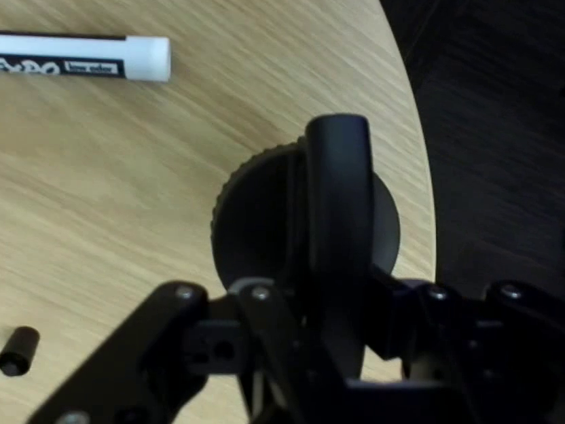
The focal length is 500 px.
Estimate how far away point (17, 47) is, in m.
0.205
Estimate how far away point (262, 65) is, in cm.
22.9
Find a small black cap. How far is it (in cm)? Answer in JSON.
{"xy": [19, 351], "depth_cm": 27.4}
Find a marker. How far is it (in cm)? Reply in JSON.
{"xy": [51, 54], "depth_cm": 20.6}
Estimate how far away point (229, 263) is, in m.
0.195
